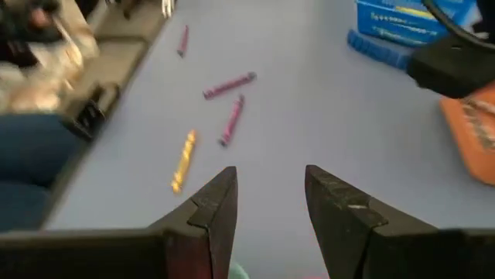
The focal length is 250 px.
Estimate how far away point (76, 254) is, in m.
0.04
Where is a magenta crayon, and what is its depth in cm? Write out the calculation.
Location: (248, 77)
Edge pixels: (204, 96), (255, 74)
Apparent size = √((255 − 204)² + (96 − 74)²) = 56 px
Physical size ≈ 9.2 cm
Distance = focal length × physical size / apparent size = 250 × 9.2 / 56 = 41.1 cm
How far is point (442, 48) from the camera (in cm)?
21.9
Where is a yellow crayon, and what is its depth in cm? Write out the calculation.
Location: (179, 175)
Edge pixels: (174, 191), (195, 131)
Apparent size = √((195 − 174)² + (191 − 131)²) = 64 px
Physical size ≈ 9.1 cm
Distance = focal length × physical size / apparent size = 250 × 9.1 / 64 = 35.5 cm
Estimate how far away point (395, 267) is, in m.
0.05
